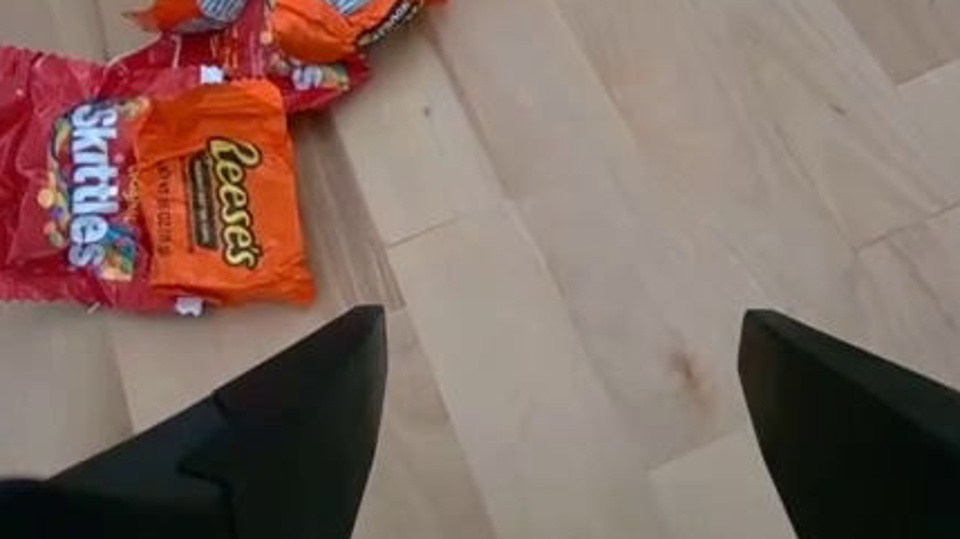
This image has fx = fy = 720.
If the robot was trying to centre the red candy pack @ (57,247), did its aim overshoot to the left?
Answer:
no
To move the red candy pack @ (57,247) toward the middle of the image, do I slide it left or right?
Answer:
right
